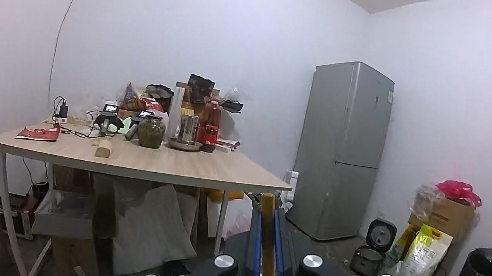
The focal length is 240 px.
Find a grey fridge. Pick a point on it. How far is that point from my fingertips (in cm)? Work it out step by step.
Where the fingertips would meet: at (267, 220), depth ≈ 13.1 cm
Grey fridge: at (343, 151), depth ≈ 191.6 cm
Ahead = object depth − fingertip depth = 191.6 − 13.1 = 178.5 cm
Right of the fingertips ≈ 62.8 cm
Down from the fingertips ≈ -9.2 cm
Straight-line distance = √(ahead² + right² + down²) = √(178.5² + 62.8² + (-9.2)²) = 189.4 cm
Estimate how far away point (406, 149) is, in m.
2.008
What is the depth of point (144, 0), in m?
1.529
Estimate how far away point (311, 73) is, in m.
2.360
